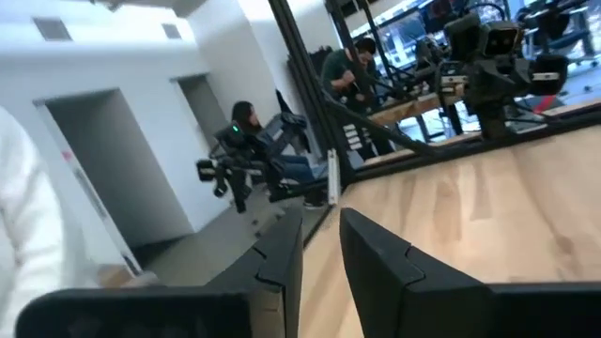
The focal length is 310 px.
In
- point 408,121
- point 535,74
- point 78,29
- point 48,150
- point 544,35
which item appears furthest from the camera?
point 544,35

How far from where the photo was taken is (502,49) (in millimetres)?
489

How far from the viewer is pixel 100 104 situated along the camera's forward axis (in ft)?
12.418

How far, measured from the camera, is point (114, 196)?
417.6 centimetres

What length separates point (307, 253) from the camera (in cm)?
56.7

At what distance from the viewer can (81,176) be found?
124.66 inches

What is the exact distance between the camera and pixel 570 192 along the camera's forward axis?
421 mm

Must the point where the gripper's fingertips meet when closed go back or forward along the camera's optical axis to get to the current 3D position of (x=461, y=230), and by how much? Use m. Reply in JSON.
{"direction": "forward", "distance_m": 0.333}

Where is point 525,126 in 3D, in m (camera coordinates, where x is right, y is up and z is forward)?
(0.480, 0.088, 0.643)

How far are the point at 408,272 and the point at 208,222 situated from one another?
4.384m

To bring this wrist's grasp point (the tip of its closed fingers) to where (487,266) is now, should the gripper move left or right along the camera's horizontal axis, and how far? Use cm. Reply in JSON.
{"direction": "right", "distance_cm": 21.1}

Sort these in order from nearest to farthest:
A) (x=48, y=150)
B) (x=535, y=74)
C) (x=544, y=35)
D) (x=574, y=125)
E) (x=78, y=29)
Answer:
1. (x=535, y=74)
2. (x=574, y=125)
3. (x=48, y=150)
4. (x=78, y=29)
5. (x=544, y=35)

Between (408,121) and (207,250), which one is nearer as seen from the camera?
(408,121)

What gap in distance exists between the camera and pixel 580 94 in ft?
10.196

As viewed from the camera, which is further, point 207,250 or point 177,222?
point 177,222

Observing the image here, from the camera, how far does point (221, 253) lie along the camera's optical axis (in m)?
3.109

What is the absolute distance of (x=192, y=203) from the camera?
159.96 inches

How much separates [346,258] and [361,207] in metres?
0.582

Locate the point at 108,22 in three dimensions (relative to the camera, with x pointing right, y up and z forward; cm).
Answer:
(-237.5, 181.6, 378.2)

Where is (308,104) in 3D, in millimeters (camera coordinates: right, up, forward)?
(25, 167, 812)

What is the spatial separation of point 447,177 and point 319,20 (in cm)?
459.9

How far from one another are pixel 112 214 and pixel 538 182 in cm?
489.1

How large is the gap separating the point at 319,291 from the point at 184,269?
3.000 meters

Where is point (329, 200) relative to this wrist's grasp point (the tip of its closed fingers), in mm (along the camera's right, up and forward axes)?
(65, -64, 666)

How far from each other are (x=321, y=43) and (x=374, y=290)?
5.076 meters

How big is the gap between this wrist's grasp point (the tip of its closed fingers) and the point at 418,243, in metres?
0.396

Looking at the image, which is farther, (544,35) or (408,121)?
(544,35)
